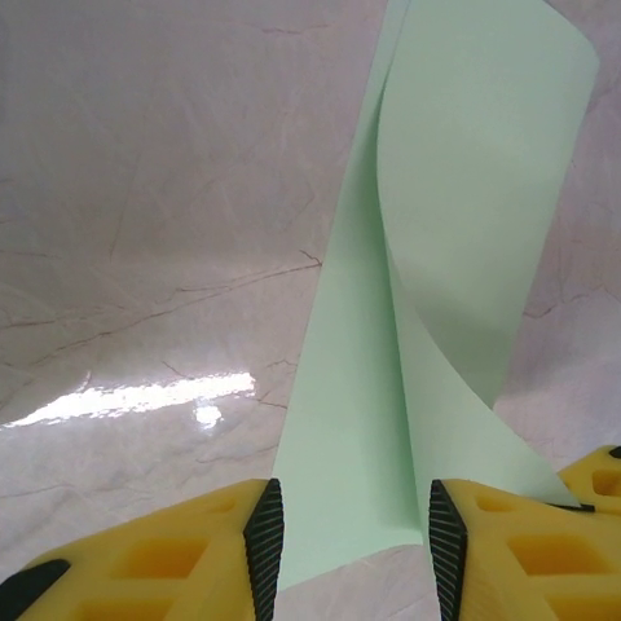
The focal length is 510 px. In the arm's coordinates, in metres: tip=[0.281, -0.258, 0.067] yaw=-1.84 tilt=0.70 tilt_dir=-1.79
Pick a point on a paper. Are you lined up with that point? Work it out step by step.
Paper: at (463, 145)
Going straight down, the gripper lands at: (226, 392)
Offset right in the image: about 0.082 m
Offset up in the image: about 0.054 m
Image right, in the arm's axes = (cos(yaw), sin(yaw)) = (cos(-1.84), sin(-1.84)) = (-0.266, -0.964)
Image up, in the arm's axes = (-sin(yaw), cos(yaw)) = (0.964, -0.266)
Move = offset right * image right + offset up * image up = 0.082 * (-0.266, -0.964) + 0.054 * (0.964, -0.266) = (0.030, -0.093) m
Goal = tip + move = (0.281, -0.258) + (0.030, -0.093) = (0.311, -0.351) m
Length of the move = sqrt(0.030^2 + (-0.093)^2) = 0.098 m
Lined up (within 0.02 m)? 0.098 >= 0.02, so no
